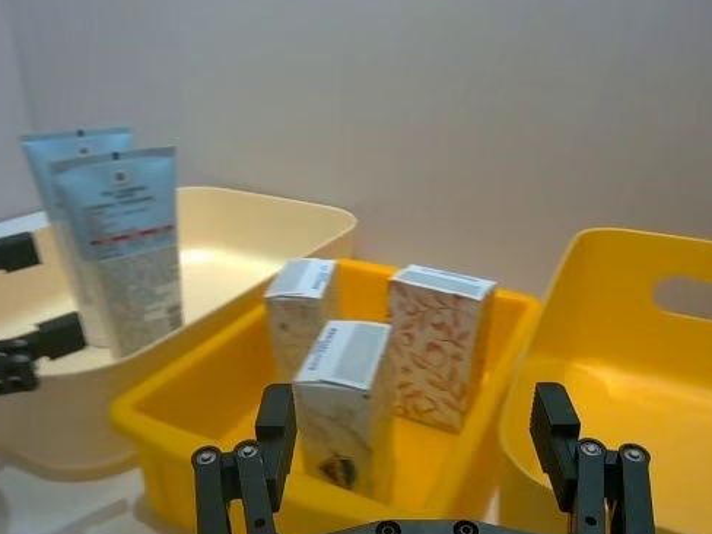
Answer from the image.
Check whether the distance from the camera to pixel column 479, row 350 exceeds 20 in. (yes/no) No
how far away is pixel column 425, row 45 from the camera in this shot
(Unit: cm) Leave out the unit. 48.7
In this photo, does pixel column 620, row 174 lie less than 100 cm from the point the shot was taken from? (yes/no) Yes
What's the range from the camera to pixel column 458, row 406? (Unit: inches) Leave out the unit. 14.3
